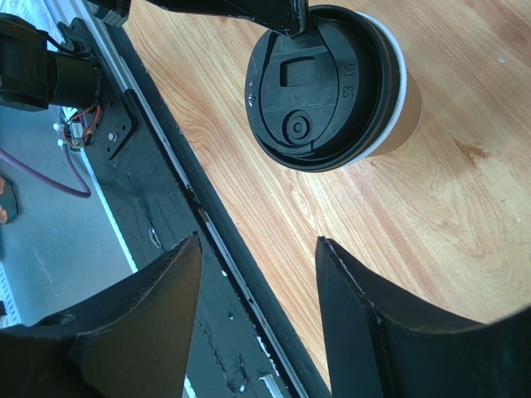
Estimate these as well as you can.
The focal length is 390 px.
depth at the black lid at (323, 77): 20.2 cm
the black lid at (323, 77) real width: 8.4 cm
